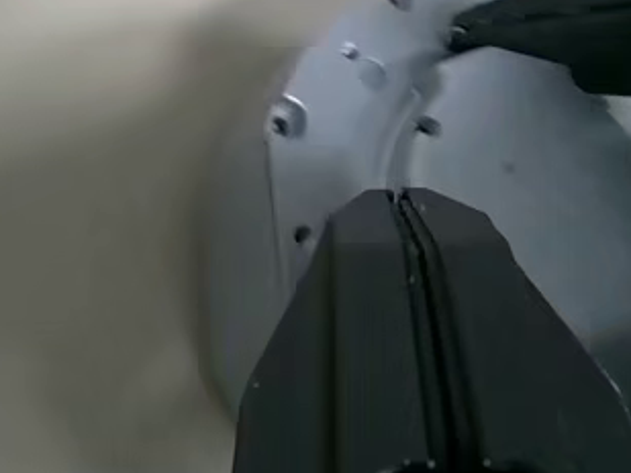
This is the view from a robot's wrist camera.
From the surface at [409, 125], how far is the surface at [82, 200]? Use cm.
5.1 centimeters
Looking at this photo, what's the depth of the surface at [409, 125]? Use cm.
12.5 centimeters
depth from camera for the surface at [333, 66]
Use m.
0.124 meters
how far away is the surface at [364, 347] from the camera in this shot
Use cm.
6.6 centimeters
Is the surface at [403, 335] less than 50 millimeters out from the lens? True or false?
false
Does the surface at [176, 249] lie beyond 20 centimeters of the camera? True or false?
false
